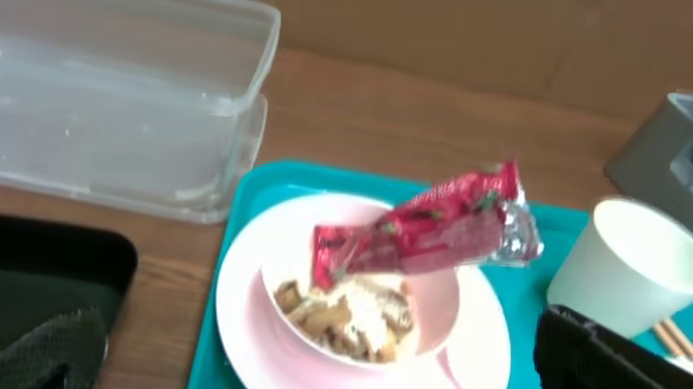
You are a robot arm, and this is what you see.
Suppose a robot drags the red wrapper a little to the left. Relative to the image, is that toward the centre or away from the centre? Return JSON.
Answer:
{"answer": "toward the centre"}
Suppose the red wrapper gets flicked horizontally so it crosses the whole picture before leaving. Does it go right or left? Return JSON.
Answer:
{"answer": "left"}
